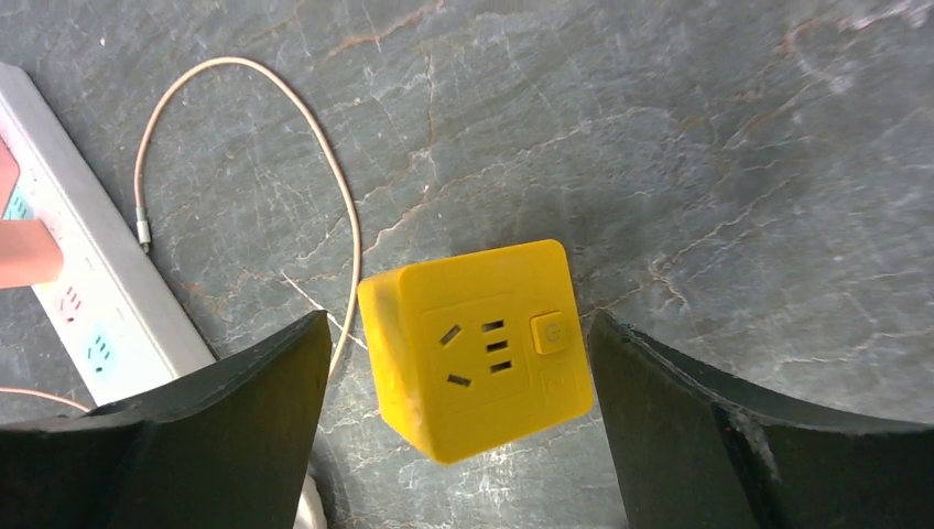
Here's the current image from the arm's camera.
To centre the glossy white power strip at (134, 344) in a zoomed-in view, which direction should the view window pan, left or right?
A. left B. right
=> A
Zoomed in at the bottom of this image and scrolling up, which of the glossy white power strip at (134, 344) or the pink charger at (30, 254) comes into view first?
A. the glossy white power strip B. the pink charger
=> A
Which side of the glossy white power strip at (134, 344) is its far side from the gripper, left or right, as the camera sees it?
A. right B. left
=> B
